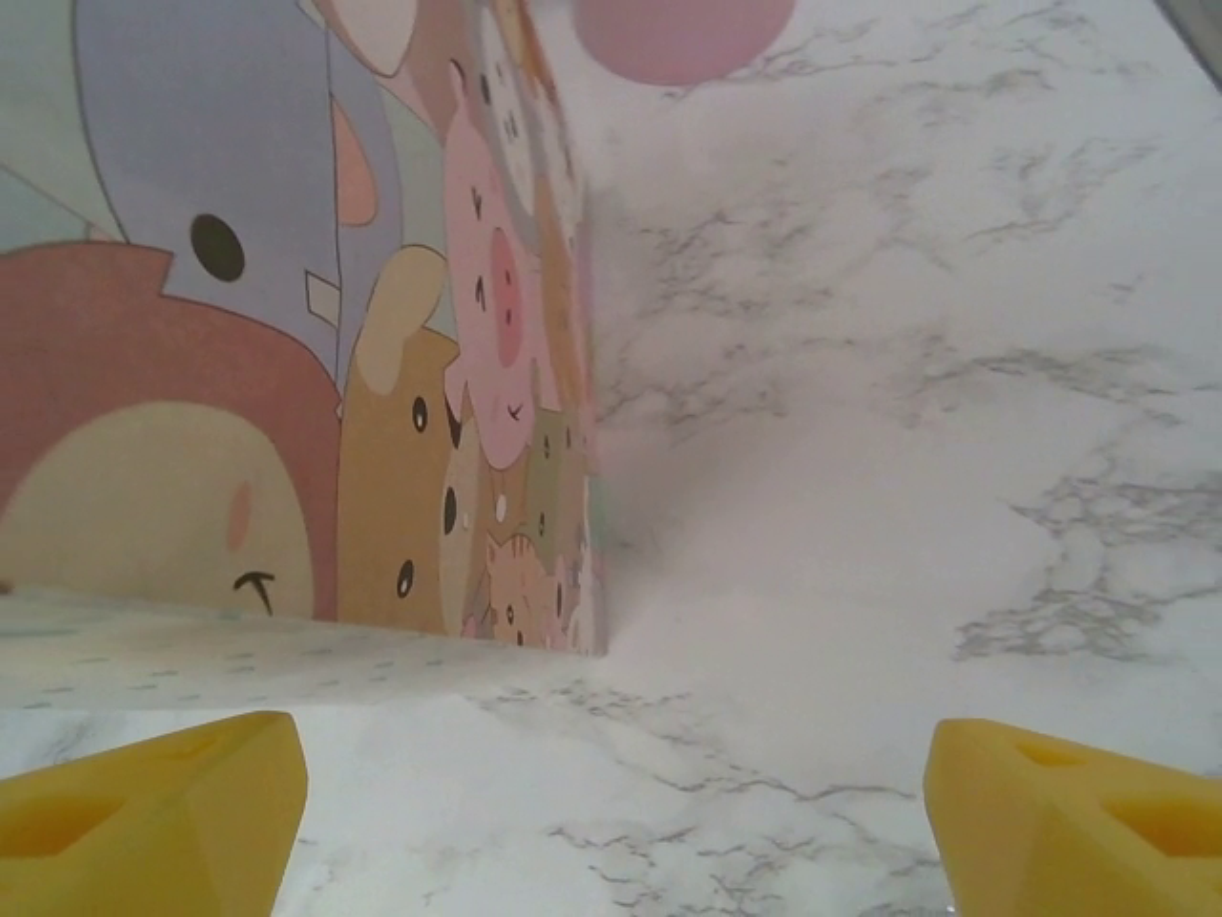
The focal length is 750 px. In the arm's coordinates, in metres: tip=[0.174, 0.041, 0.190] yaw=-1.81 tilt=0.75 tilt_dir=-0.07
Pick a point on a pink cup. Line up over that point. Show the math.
Pink cup: at (659, 42)
Going straight down, the gripper lands at: (700, 723)
Error right in the picture ≈ -0.007 m
Error up in the picture ≈ 0.290 m
Picture right, in the arm's axes = (cos(yaw), sin(yaw)) = (cos(-1.81), sin(-1.81)) = (-0.237, -0.972)
Picture up, in the arm's axes = (-sin(yaw), cos(yaw)) = (0.972, -0.237)
Move = error right · picture right + error up · picture up = -0.007 · (-0.237, -0.972) + 0.290 · (0.972, -0.237) = (0.284, -0.062) m
Goal = tip + move = (0.174, 0.041) + (0.284, -0.062) = (0.458, -0.021) m
Length of the move = √(0.284² + (-0.062)²) = 0.291 m
Lined up before moving (within 0.02 m)? 0.291 ≥ 0.02, so no
